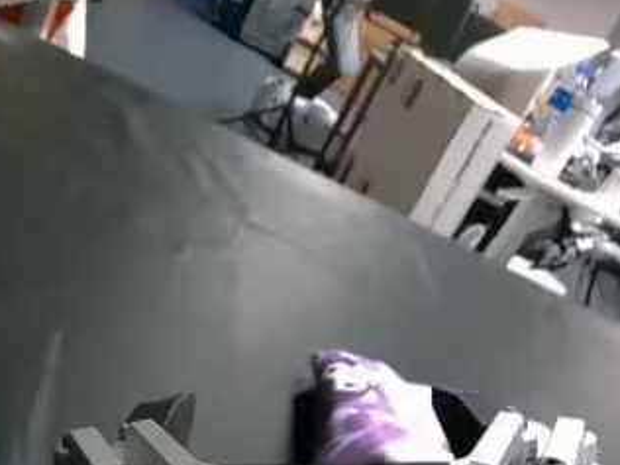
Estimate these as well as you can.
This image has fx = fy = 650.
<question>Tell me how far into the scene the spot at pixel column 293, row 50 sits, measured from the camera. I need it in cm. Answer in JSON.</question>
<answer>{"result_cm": 569.9}</answer>
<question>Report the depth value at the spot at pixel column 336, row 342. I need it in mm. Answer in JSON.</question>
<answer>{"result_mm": 362}</answer>
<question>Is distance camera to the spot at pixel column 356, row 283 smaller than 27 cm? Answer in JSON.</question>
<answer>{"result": false}</answer>
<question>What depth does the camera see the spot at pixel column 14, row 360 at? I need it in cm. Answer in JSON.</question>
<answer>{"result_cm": 23.4}</answer>
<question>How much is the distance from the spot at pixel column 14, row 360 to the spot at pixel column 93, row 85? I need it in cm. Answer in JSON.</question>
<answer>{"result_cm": 34.2}</answer>
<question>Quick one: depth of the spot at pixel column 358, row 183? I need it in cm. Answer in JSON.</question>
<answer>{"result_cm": 181.7}</answer>
